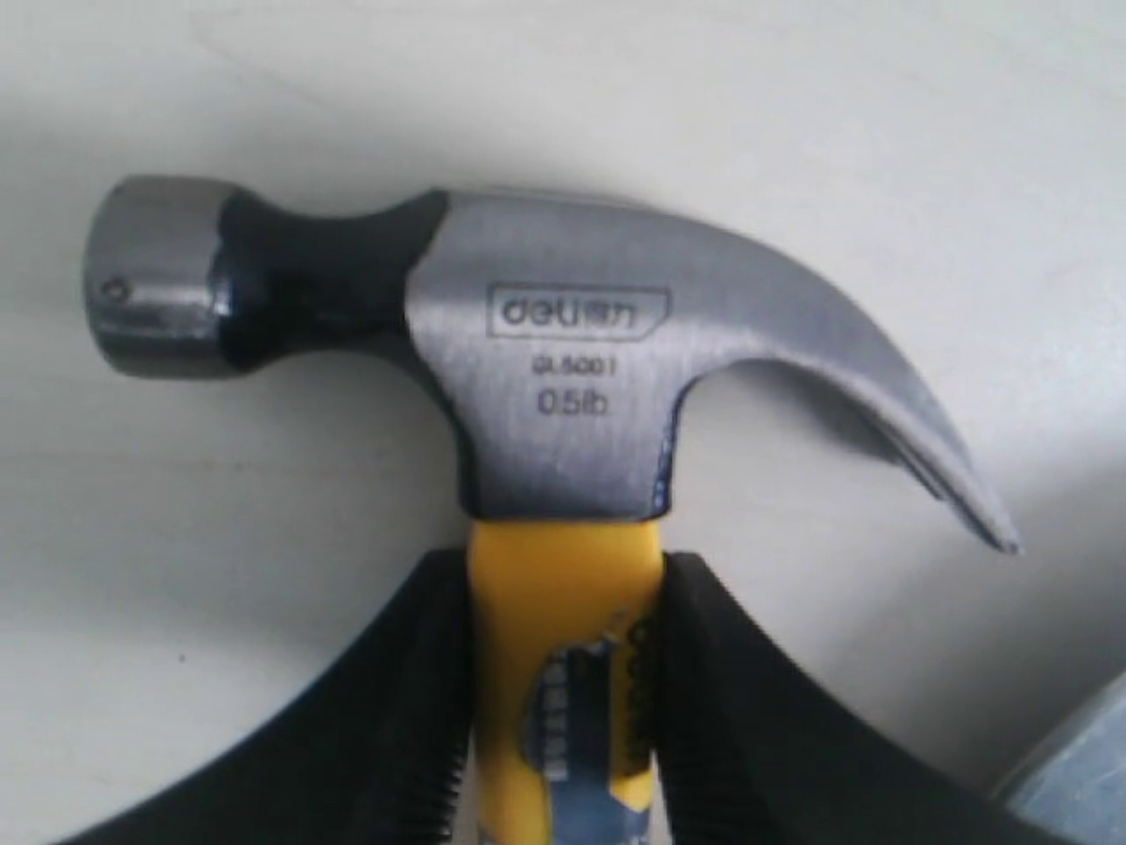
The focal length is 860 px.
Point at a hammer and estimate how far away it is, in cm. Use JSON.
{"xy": [556, 321], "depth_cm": 9.3}
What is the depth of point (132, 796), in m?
0.129
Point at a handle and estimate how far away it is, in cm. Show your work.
Location: (565, 590)
Opposite edges: (477, 683), (651, 683)
Size in the image = 651 − 477 = 174 px
Real size ≈ 2.1 cm
Depth = focal length × real size ÷ size in the image = 860 × 2.1 ÷ 174 = 10.4 cm
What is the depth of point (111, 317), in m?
0.091
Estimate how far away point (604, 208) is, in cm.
9.4
